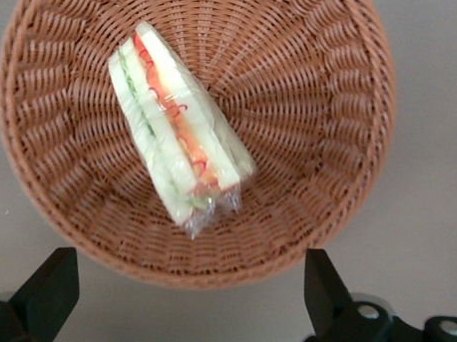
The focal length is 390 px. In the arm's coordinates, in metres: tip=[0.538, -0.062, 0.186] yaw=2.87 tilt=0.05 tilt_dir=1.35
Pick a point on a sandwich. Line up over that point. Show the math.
Sandwich: at (176, 126)
Going straight down, the gripper lands at: (201, 200)
Offset right in the picture: about -0.016 m
Offset up in the picture: about 0.037 m
Picture right, in the arm's axes = (cos(yaw), sin(yaw)) = (cos(2.87), sin(2.87)) = (-0.963, 0.268)
Picture up, in the arm's axes = (-sin(yaw), cos(yaw)) = (-0.268, -0.963)
Move = offset right * picture right + offset up * picture up = -0.016 * (-0.963, 0.268) + 0.037 * (-0.268, -0.963) = (0.005, -0.040) m
Target = tip + move = (0.538, -0.062) + (0.005, -0.040) = (0.543, -0.102) m
Length of the move = sqrt(0.005^2 + (-0.040)^2) = 0.040 m
Lined up to begin with (within 0.02 m)? 0.040 >= 0.02, so no
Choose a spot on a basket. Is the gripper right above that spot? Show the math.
Basket: at (300, 56)
Going straight down, the gripper lands at: (201, 200)
Offset right in the picture: about 0.078 m
Offset up in the picture: about 0.077 m
Picture right, in the arm's axes = (cos(yaw), sin(yaw)) = (cos(2.87), sin(2.87)) = (-0.963, 0.268)
Picture up, in the arm's axes = (-sin(yaw), cos(yaw)) = (-0.268, -0.963)
Move = offset right * picture right + offset up * picture up = 0.078 * (-0.963, 0.268) + 0.077 * (-0.268, -0.963) = (-0.096, -0.053) m
Target = tip + move = (0.538, -0.062) + (-0.096, -0.053) = (0.442, -0.115) m
Length of the move = sqrt((-0.096)^2 + (-0.053)^2) = 0.110 m
Lined up (within 0.02 m)? 0.110 >= 0.02, so no
